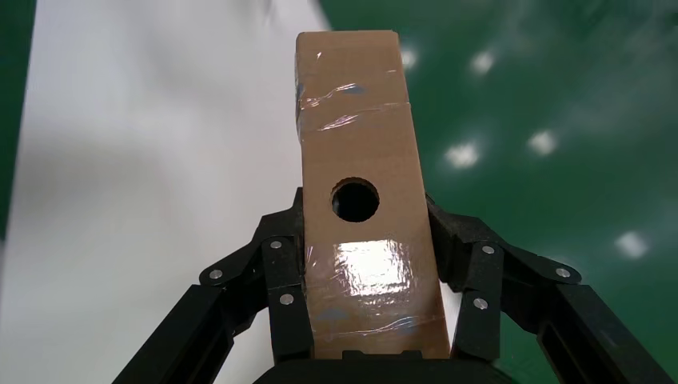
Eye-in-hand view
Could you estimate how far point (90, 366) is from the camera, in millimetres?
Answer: approximately 382 millimetres
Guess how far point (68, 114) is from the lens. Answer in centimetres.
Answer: approximately 54.5 centimetres
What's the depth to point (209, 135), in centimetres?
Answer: approximately 58.0 centimetres
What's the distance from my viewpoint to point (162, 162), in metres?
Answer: approximately 0.534 metres
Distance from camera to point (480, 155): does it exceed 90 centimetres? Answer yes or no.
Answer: no
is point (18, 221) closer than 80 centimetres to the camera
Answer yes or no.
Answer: yes
